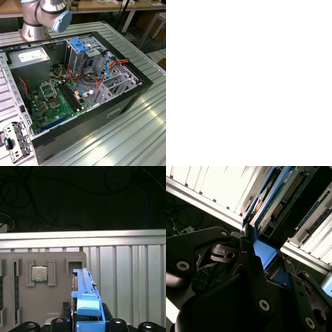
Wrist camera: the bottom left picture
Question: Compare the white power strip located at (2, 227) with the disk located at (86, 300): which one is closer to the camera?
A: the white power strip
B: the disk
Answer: B: the disk

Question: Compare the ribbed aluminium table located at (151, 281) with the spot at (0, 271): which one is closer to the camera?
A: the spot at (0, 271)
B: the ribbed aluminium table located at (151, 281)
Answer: A: the spot at (0, 271)

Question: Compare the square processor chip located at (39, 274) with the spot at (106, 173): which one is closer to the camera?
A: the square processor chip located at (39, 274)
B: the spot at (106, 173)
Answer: A: the square processor chip located at (39, 274)

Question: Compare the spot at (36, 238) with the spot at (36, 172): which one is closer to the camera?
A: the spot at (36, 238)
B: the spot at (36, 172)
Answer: A: the spot at (36, 238)

